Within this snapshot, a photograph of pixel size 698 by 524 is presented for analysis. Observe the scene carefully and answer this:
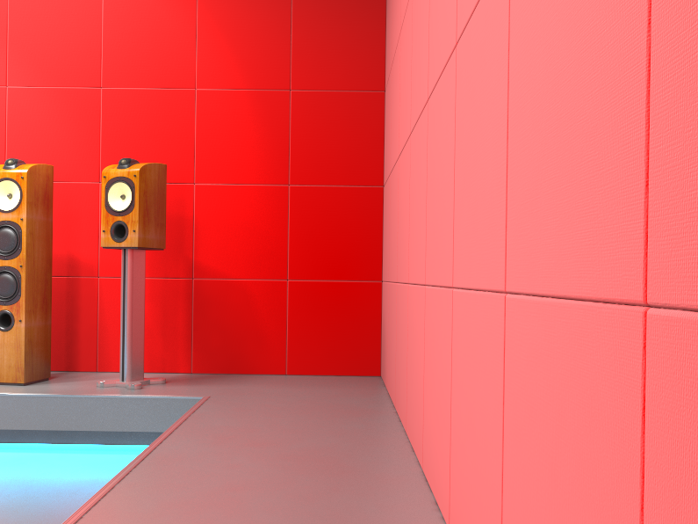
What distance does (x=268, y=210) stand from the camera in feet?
13.4

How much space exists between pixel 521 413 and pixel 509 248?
0.23 m

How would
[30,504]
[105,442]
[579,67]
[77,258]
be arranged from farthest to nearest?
1. [77,258]
2. [105,442]
3. [30,504]
4. [579,67]

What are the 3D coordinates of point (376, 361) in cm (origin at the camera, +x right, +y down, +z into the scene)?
(14, 52, 409)

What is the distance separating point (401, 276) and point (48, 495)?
4.80 feet

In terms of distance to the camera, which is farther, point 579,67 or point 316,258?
point 316,258

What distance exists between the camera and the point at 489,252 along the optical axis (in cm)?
122

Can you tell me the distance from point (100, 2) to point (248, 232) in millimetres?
1442

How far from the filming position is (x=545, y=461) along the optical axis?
88 cm

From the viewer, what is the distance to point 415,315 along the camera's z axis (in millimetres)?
2343

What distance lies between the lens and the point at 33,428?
10.7 ft

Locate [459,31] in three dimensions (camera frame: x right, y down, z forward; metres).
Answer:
(0.22, -0.46, 1.57)

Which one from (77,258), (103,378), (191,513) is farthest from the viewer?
(77,258)

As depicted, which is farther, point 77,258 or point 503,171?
point 77,258

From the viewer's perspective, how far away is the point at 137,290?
362 centimetres

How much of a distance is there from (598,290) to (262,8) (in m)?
3.73

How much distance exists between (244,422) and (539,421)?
1971 millimetres

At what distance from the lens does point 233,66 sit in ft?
13.5

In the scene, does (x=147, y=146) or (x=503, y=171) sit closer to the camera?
(x=503, y=171)

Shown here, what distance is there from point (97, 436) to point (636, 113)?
3.29 metres

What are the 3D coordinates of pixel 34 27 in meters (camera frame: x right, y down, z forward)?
(-1.66, -1.24, 4.10)

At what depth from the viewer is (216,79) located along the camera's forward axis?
411cm

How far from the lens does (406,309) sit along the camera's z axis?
2676mm
